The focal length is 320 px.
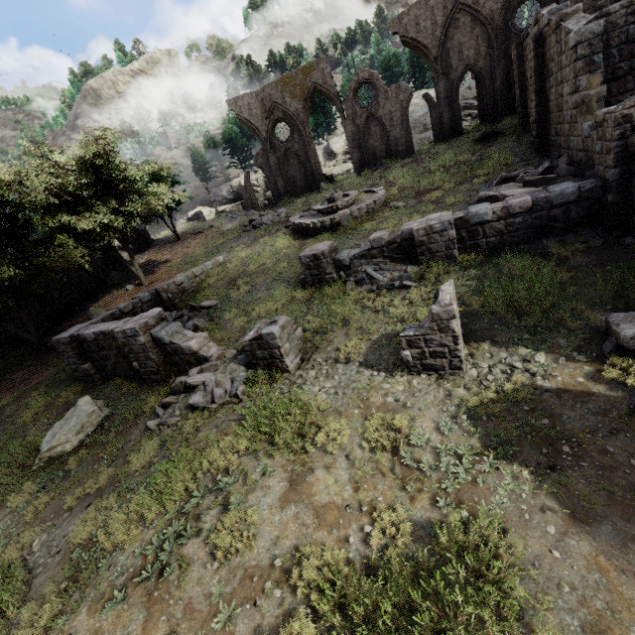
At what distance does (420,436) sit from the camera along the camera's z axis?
6.54 m

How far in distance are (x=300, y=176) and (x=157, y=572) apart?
32.0 metres

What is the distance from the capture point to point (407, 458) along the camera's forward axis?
20.5ft

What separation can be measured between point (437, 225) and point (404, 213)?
638 cm

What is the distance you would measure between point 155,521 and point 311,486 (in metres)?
2.95

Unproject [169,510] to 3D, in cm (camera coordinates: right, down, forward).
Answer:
(-280, 364, 598)

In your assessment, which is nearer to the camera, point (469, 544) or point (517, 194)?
point (469, 544)

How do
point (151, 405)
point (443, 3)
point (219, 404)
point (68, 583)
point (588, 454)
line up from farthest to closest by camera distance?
1. point (443, 3)
2. point (151, 405)
3. point (219, 404)
4. point (68, 583)
5. point (588, 454)

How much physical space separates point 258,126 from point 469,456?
32639 mm

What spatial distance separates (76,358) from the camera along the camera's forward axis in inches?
534

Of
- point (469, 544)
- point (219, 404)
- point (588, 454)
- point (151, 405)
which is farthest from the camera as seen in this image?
point (151, 405)

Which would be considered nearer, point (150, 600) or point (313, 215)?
point (150, 600)

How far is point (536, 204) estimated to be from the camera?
9.73m

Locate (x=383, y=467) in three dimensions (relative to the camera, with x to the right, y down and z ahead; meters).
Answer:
(1.26, 2.86, 6.04)

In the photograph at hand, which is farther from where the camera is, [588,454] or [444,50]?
[444,50]

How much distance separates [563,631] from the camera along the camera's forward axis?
385 cm

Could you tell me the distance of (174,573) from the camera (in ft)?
17.2

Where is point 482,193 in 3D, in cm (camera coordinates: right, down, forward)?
(635, -475, 1220)

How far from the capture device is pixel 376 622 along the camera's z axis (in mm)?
4266

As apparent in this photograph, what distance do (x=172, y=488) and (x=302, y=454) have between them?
8.69ft

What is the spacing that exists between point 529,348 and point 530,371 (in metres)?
0.72

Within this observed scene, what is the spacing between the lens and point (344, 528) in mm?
5438

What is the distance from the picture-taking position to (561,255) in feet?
29.6
